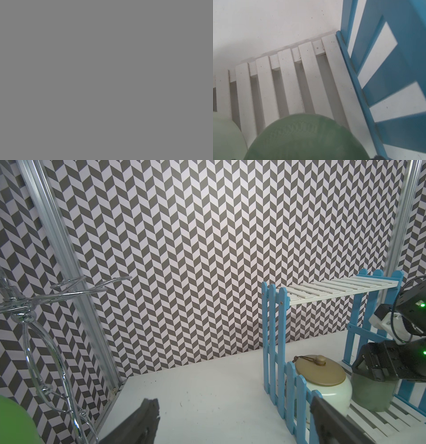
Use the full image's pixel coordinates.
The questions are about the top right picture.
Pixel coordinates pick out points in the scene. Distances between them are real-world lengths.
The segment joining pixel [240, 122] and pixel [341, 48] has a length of 166 mm.
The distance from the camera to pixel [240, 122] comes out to 187 mm.
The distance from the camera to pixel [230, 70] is 208 mm.
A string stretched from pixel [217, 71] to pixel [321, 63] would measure 158 mm.
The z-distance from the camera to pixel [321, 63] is 214 mm.
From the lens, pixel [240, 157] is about 147 mm away.
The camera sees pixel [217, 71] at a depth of 204 mm.
